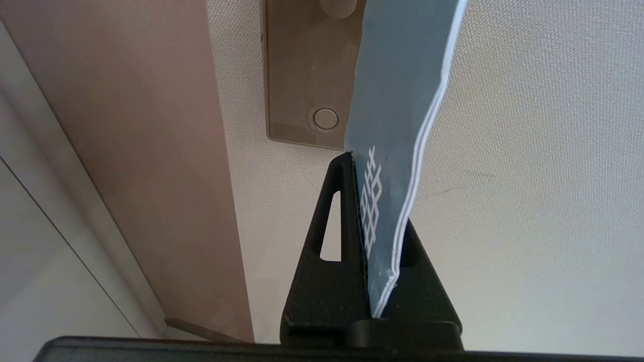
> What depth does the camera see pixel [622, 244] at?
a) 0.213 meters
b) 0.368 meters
a
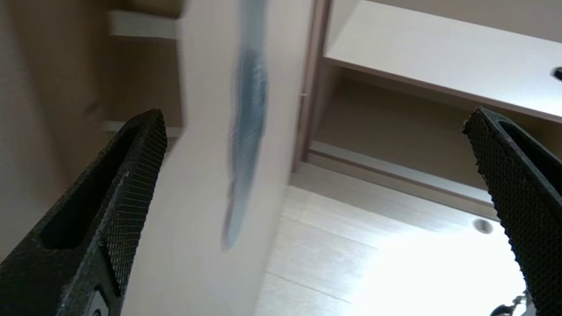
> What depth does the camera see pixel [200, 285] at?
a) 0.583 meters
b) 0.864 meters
a
